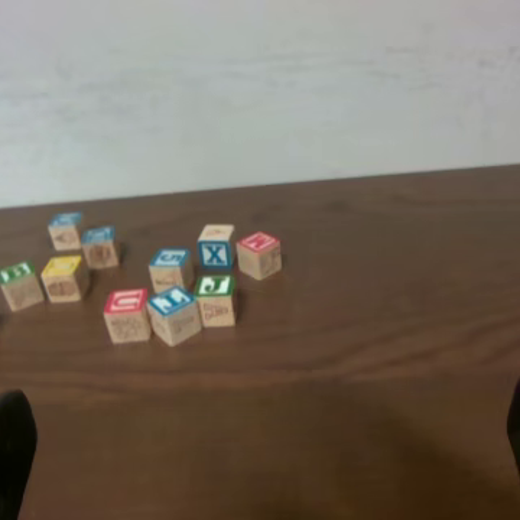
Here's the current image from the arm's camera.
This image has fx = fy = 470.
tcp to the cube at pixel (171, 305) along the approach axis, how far That'd be 23.9 centimetres.
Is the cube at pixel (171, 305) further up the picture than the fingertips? Yes.
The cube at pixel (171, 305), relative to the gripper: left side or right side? Pretty sure it's left.
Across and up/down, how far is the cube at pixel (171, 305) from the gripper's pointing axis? Shift 7.1 centimetres left and 11.1 centimetres down.
